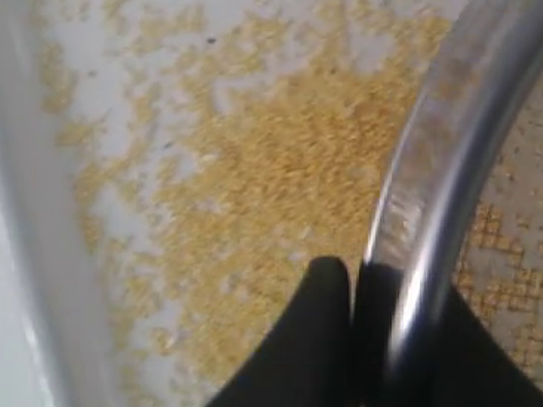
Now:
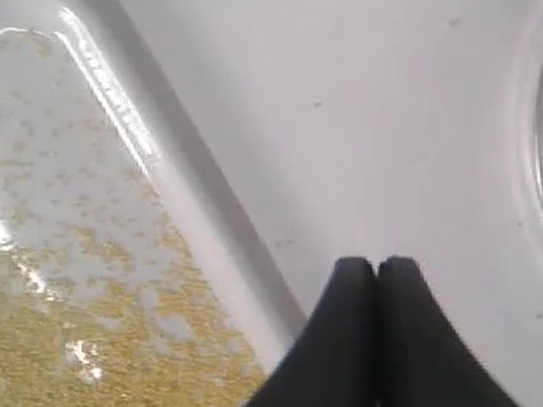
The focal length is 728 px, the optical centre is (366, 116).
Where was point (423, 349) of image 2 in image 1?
on the gripper
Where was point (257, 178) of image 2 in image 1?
out of view
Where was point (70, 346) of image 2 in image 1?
hidden
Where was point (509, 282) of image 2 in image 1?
out of view
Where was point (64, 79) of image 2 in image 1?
out of view
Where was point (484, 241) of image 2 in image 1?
out of view
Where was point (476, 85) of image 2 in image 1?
out of view
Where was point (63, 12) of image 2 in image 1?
out of view
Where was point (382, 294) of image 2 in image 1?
on the gripper
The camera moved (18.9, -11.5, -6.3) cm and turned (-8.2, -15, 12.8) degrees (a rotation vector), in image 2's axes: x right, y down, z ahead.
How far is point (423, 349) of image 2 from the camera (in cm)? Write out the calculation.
In image 1: it moves with the camera, so can't triangulate
Depth by eye: about 8.7 cm
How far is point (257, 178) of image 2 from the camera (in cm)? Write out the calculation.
In image 1: out of view, so can't triangulate
Depth by eye: about 26.0 cm
